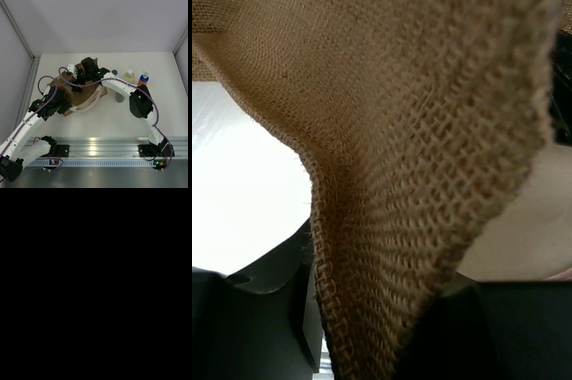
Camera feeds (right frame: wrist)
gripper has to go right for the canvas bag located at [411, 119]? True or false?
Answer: True.
